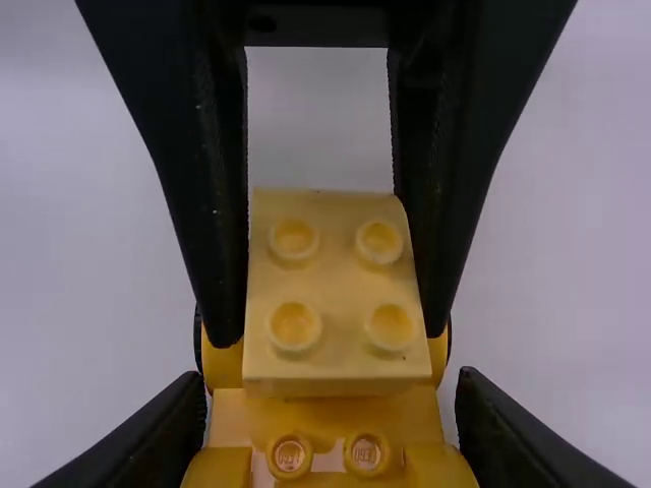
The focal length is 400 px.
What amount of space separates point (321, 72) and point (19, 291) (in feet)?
0.494

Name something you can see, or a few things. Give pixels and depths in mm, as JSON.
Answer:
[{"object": "pale block", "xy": [336, 290], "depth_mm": 75}]

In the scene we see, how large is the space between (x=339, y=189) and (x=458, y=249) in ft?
0.271

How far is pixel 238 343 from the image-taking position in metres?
0.086

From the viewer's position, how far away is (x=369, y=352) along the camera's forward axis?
0.070 metres

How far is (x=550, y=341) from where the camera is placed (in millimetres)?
118

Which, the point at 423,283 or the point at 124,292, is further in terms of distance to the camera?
the point at 124,292

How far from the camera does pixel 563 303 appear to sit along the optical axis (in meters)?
0.125

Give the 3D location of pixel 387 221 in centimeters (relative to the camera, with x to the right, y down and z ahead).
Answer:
(1.2, -0.6, 8.3)

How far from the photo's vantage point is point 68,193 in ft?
0.469

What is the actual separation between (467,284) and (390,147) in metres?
0.066

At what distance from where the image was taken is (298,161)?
0.514 feet

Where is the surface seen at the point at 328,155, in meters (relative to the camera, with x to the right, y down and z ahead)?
(0.001, -0.037, 0.159)

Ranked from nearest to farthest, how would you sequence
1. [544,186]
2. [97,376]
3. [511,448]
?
[511,448] → [97,376] → [544,186]

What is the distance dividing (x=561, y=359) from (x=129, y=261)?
13.6 cm

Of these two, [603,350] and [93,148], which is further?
[93,148]

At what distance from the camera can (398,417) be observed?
8.0cm

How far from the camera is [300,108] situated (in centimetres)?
17.5
